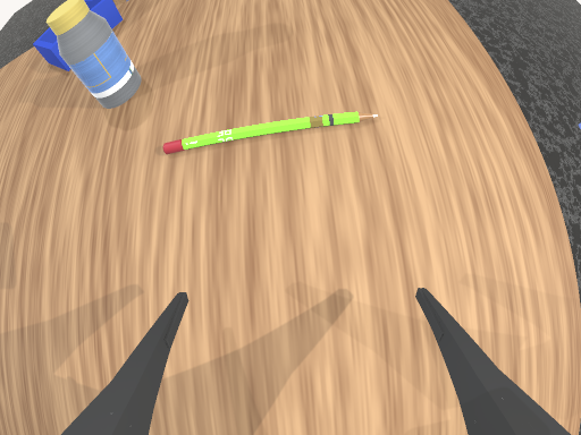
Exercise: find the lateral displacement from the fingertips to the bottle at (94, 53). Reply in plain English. I'd say 0.141 m left.
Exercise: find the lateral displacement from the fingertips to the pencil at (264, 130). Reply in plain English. I'd say 0.021 m left.
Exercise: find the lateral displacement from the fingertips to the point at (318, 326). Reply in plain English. I'd say 0.009 m right.
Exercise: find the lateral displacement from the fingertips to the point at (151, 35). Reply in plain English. I'd say 0.144 m left.
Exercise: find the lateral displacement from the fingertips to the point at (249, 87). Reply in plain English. I'd say 0.034 m left.
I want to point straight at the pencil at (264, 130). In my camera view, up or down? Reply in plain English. The gripper should go up.
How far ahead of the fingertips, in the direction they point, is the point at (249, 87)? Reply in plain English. Approx. 0.123 m.
